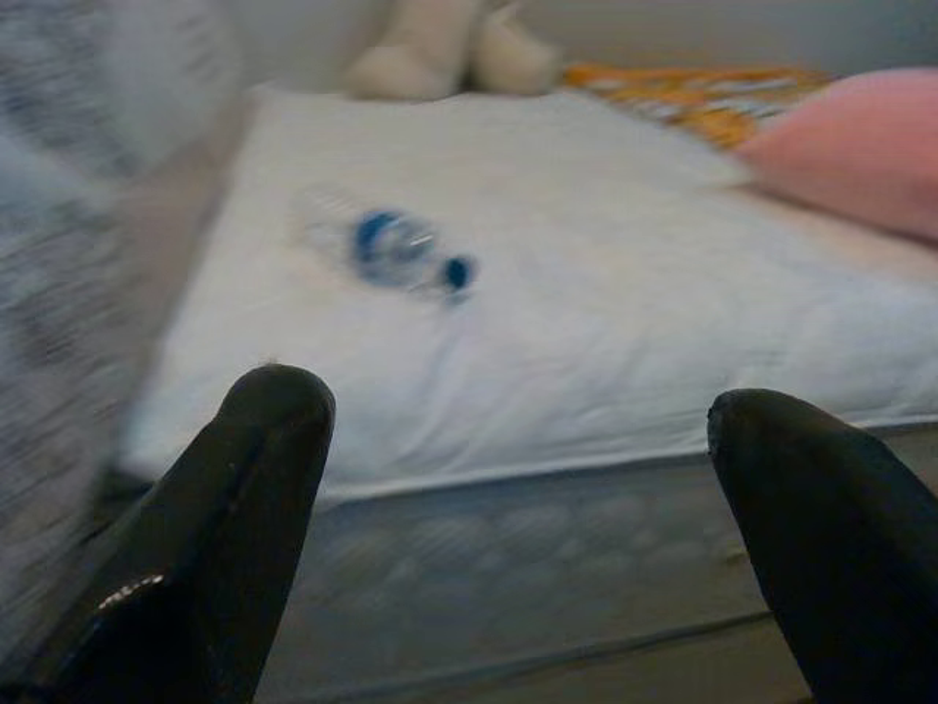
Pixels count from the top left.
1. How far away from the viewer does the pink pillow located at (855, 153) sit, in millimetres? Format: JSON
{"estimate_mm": 684}
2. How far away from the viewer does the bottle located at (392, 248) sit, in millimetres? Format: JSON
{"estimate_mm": 518}
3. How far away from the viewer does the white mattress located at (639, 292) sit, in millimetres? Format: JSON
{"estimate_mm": 565}
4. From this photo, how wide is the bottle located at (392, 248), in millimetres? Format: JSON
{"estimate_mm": 68}
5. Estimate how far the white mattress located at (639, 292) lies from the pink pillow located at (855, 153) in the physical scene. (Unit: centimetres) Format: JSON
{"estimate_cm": 35.2}
